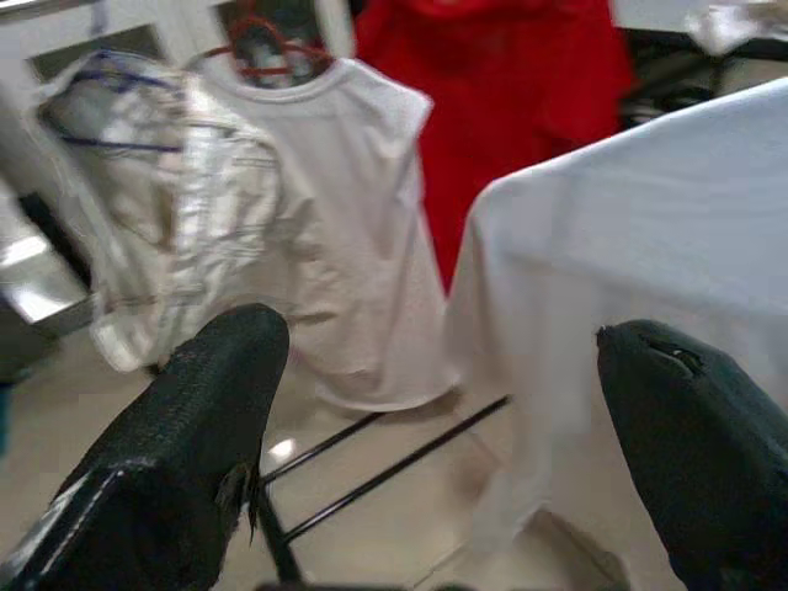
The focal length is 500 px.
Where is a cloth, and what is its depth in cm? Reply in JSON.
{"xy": [250, 216], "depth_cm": 52.6}
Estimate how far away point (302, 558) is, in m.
0.883
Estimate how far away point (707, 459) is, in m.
0.072
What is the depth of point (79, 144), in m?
0.575
